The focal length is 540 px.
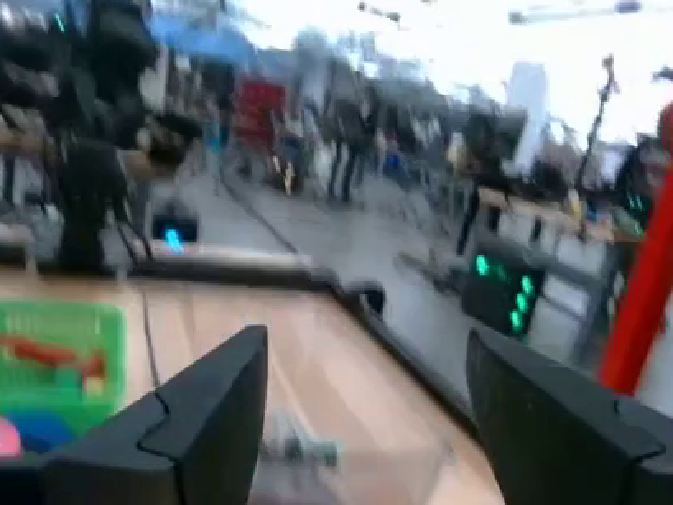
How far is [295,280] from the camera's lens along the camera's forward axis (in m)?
0.825

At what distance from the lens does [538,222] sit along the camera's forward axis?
12.301 feet

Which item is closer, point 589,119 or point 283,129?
point 589,119

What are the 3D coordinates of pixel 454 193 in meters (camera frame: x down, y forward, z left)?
(-0.524, 4.763, -1.045)

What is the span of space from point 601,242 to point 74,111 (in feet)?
10.601

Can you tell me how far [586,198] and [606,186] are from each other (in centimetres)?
26.6

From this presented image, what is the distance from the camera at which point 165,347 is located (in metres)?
0.545

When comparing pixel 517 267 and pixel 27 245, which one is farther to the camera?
pixel 517 267

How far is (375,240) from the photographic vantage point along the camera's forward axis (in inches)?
201.45

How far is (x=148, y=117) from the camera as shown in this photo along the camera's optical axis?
523mm

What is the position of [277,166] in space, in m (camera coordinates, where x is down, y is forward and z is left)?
(-0.805, 5.030, 0.562)

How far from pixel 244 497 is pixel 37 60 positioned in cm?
51.5

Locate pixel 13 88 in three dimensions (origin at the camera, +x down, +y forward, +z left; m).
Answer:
(-0.151, 0.481, 0.297)

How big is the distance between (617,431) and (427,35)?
5045 millimetres

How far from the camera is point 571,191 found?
3.500 metres

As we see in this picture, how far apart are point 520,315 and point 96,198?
3.203 metres

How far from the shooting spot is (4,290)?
58.7 centimetres

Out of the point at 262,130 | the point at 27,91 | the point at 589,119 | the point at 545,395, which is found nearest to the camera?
the point at 545,395

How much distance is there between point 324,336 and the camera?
26.27 inches

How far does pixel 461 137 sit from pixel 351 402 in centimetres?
431.2

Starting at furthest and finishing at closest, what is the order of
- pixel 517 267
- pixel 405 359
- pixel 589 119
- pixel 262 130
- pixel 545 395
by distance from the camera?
1. pixel 262 130
2. pixel 589 119
3. pixel 517 267
4. pixel 405 359
5. pixel 545 395

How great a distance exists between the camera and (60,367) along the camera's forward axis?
0.442 meters

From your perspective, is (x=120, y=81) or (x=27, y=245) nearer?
(x=120, y=81)
